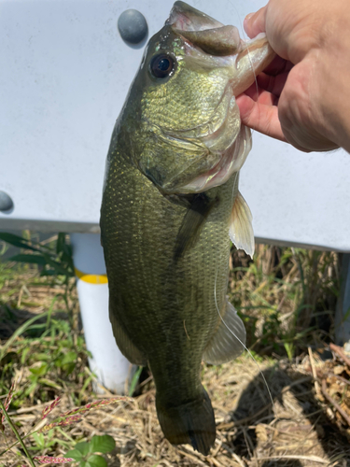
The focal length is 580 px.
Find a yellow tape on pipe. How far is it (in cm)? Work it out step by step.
Pixel: (91, 277)
Edges: (76, 274), (107, 280)
Size in pixels = sqrt((107 - 76)^2 + (280 - 274)^2) = 32 px
True size: about 6.5 cm
Depth = focal length * true size / size in pixels = 580 * 6.5 / 32 = 117.8 cm
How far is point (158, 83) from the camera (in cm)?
81.2
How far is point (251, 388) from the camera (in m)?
1.339
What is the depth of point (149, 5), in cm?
91.6
